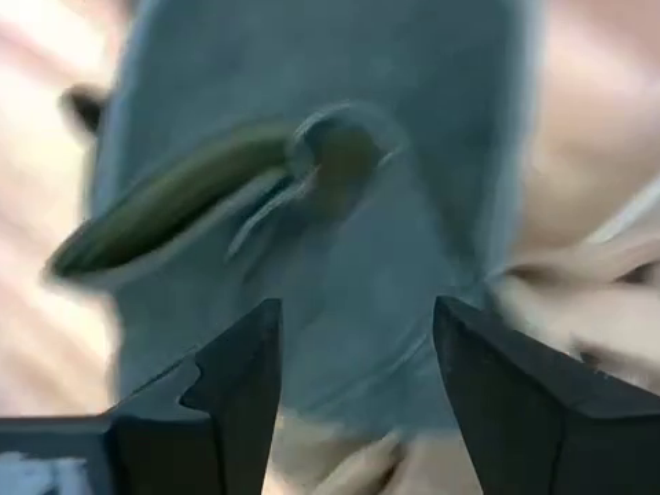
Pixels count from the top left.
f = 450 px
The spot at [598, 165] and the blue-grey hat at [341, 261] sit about 5.0 inches from each other.
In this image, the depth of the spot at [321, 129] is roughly 8.6 inches.
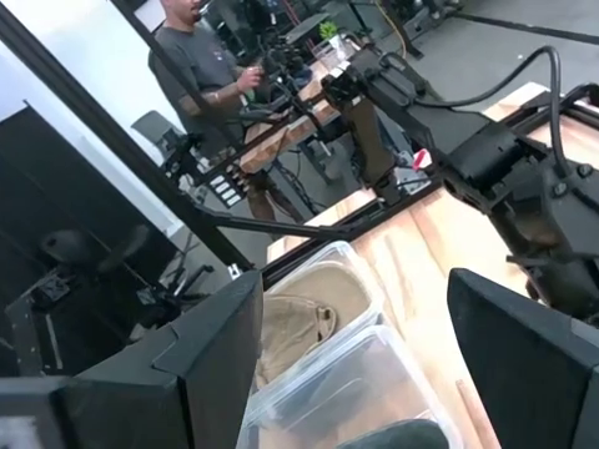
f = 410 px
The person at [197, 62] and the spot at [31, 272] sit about 63.5 inches from each other.
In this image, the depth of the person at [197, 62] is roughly 77.0 inches.
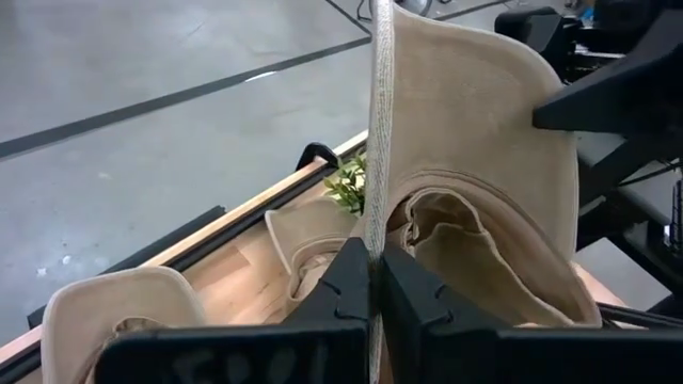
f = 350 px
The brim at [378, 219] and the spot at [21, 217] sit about 62.9 inches from each other.
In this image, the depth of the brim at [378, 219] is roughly 4.0 inches.
